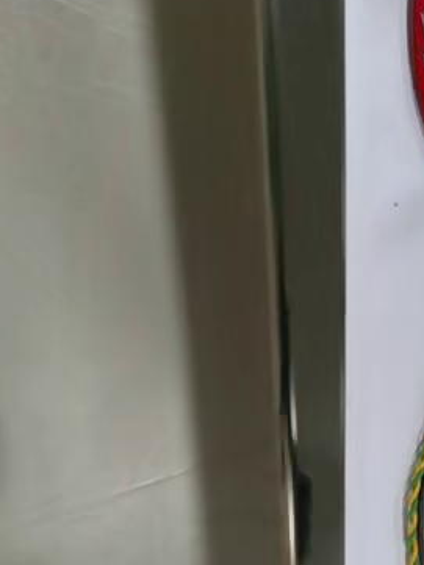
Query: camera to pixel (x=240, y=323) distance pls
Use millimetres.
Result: Approx. 127 mm
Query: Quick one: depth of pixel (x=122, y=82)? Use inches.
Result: Approx. 4.1 in
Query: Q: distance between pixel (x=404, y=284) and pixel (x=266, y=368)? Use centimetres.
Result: Approx. 3.8 cm
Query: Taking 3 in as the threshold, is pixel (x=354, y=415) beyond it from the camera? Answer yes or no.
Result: Yes
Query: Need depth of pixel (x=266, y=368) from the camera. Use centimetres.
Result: Approx. 13.3 cm
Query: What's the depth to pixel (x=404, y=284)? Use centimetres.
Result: Approx. 14.1 cm
